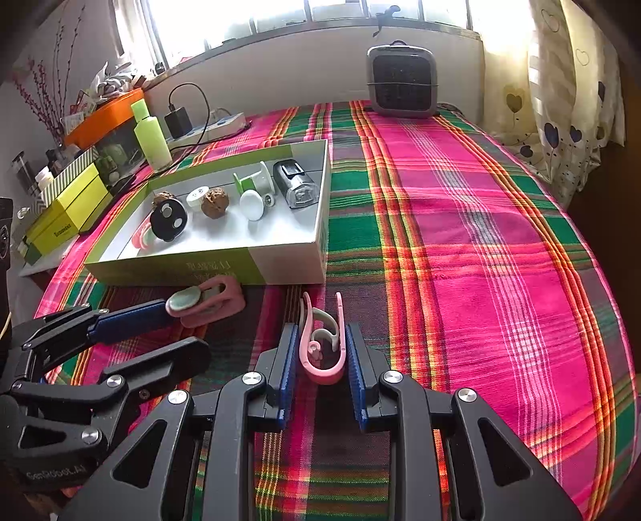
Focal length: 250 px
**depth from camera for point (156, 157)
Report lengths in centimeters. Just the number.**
35.4

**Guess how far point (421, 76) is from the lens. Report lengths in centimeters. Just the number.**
27.5

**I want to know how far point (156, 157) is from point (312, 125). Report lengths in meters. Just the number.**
0.296

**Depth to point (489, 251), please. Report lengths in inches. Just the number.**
5.7

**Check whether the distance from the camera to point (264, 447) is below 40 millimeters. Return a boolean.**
False

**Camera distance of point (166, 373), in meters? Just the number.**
0.080

